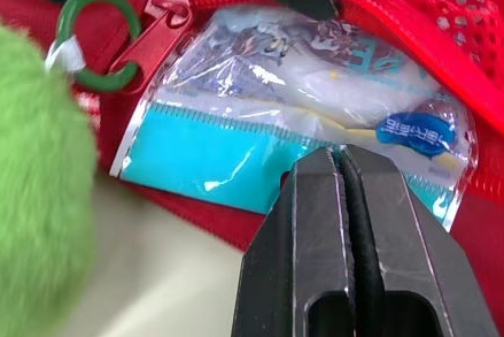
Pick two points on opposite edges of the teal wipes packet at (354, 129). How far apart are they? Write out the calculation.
Physical size ≈ 7.9 cm
Edges: (150, 84), (475, 156)
Apparent size = √((475 - 150)² + (156 - 84)²) = 333 px
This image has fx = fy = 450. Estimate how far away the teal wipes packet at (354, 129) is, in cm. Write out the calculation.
Depth = focal length · physical size / apparent size = 450 · 7.9 / 333 = 10.7 cm
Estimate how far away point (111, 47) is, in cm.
11.9
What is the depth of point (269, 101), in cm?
10.9
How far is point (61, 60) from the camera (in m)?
0.093
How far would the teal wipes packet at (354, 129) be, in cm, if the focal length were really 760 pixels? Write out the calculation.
Depth = focal length · physical size / apparent size = 760 · 7.9 / 333 = 18.0 cm
